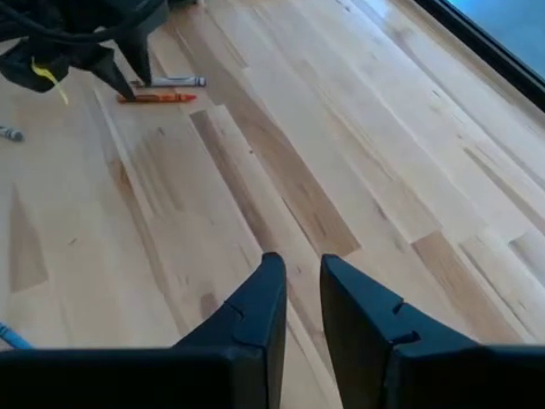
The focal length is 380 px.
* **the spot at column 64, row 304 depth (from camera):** 12.5 inches
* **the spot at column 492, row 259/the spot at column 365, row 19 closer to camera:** the spot at column 492, row 259
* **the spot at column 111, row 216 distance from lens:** 14.3 inches
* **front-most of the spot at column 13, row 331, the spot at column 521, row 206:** the spot at column 13, row 331
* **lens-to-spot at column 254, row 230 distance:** 14.4 inches
